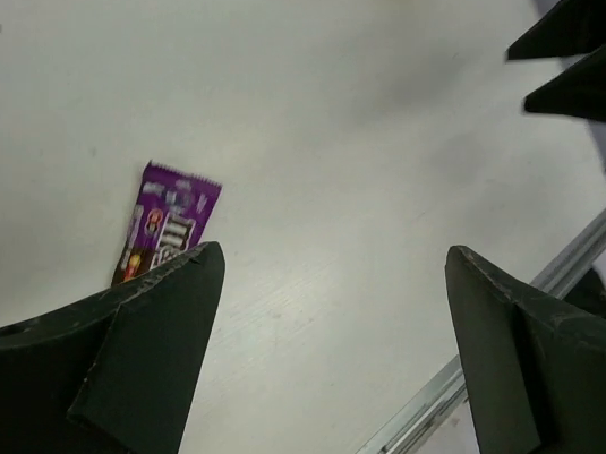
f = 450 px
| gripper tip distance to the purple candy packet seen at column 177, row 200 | 24.6 cm |
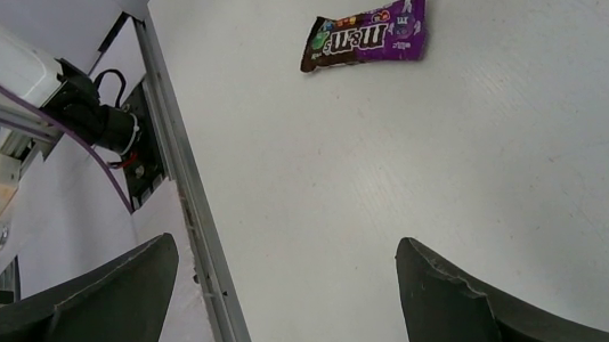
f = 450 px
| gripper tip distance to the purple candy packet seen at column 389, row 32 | 30.7 cm |
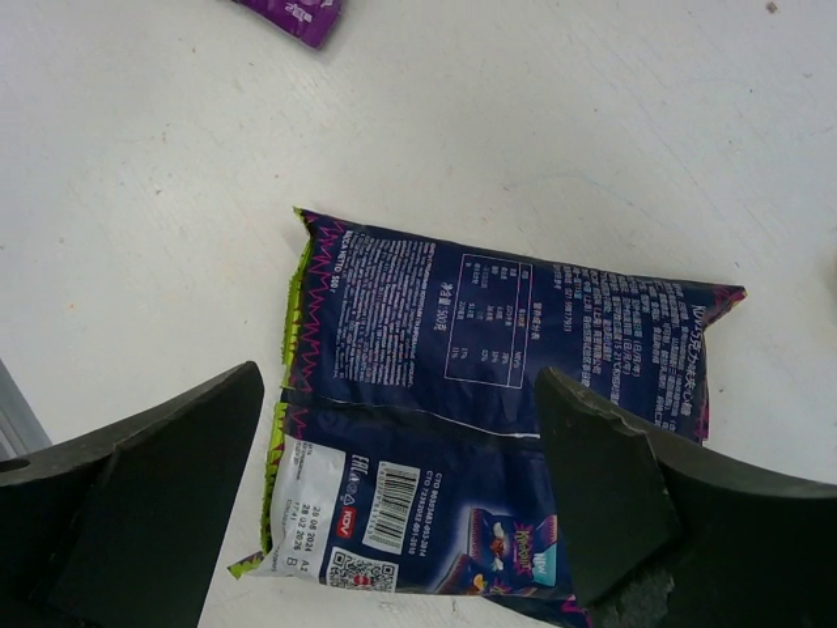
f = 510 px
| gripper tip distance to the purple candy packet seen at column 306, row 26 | 24.3 cm |
